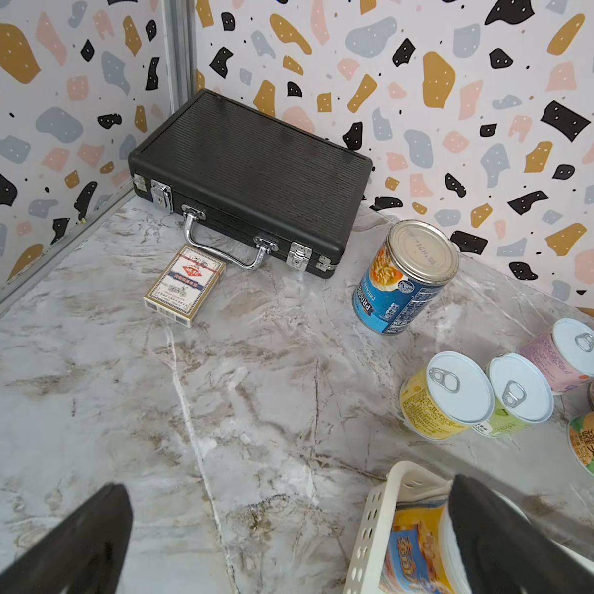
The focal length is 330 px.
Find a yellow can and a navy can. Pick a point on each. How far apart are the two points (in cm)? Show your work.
Yellow can: pixel (446, 397), depth ≈ 33.8 cm
Navy can: pixel (413, 267), depth ≈ 35.1 cm
Difference in the image plane ≈ 12.8 cm
Depth difference = 35.1 - 33.8 = 1.3 cm
Total distance = √(difference in the image plane² + depth difference²) = √(12.8² + 1.3²) = 12.9 cm
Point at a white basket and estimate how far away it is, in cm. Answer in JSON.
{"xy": [410, 483], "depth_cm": 28.0}
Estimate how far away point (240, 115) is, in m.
0.507
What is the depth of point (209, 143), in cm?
46.0
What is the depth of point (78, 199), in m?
0.470
